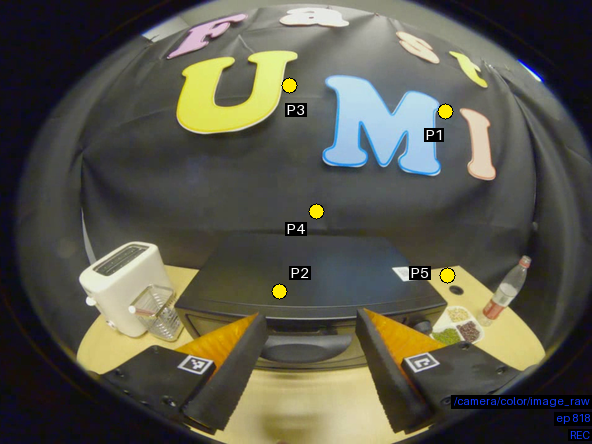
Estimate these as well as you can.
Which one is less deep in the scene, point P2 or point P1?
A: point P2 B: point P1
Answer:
A: point P2
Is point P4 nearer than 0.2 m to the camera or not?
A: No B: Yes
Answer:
A: No
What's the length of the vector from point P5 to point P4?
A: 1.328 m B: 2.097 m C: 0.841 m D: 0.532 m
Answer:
D: 0.532 m
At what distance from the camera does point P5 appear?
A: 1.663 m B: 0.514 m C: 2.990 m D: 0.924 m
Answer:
B: 0.514 m
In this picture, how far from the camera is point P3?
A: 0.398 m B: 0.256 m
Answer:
A: 0.398 m
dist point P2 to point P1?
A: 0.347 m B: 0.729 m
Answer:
B: 0.729 m
